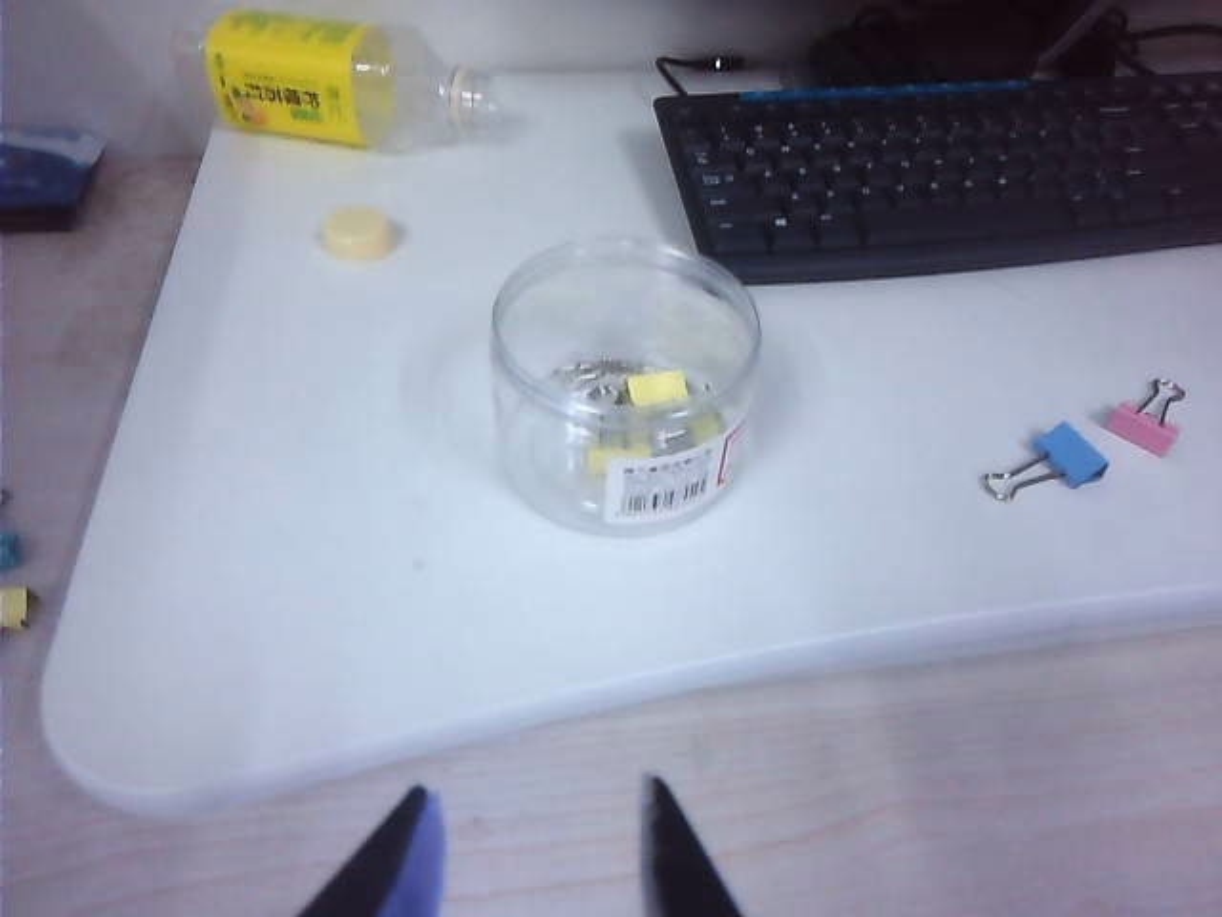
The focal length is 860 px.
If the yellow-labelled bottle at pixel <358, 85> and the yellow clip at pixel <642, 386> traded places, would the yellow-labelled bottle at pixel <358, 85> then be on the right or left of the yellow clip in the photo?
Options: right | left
right
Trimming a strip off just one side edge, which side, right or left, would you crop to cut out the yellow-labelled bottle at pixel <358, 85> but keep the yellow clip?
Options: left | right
left
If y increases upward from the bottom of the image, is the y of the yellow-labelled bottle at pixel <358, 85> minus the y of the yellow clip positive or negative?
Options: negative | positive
positive
